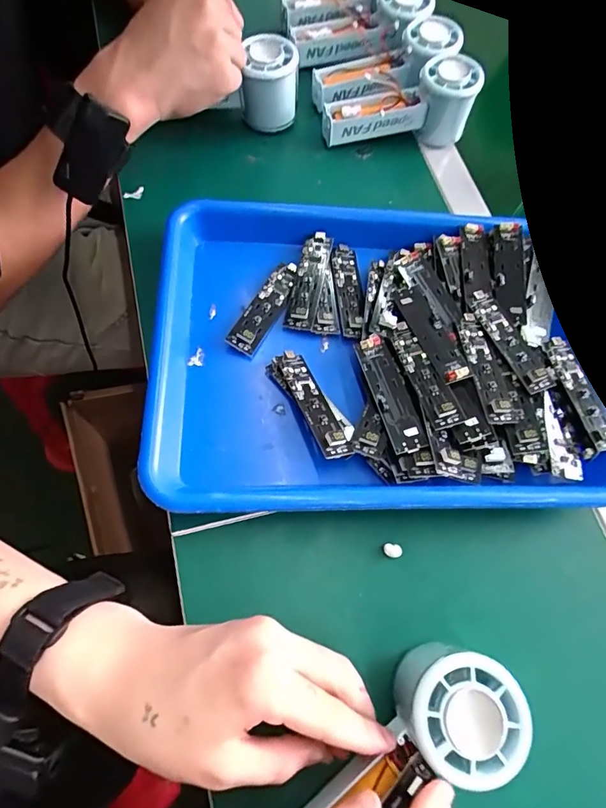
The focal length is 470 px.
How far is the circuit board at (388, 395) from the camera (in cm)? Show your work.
Edge pixels: (367, 337), (413, 453)
Actual size ≈ 8.9 cm
Size in the image = √((413 − 367)² + (453 − 337)²) = 125 px
Distance from the camera = focal length × actual size / size in the image = 470 × 8.9 / 125 = 33.5 cm
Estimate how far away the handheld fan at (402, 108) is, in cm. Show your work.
Edge pixels: (324, 104), (473, 104)
Actual size ≈ 14.8 cm
Size in the image = 473 − 324 = 149 px
Distance from the camera = focal length × actual size / size in the image = 470 × 14.8 / 149 = 46.7 cm
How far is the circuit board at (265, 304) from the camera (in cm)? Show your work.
Edge pixels: (295, 264), (235, 350)
Actual size ≈ 8.2 cm
Size in the image = √((295 − 235)² + (350 − 264)²) = 105 px
Distance from the camera = focal length × actual size / size in the image = 470 × 8.2 / 105 = 36.7 cm
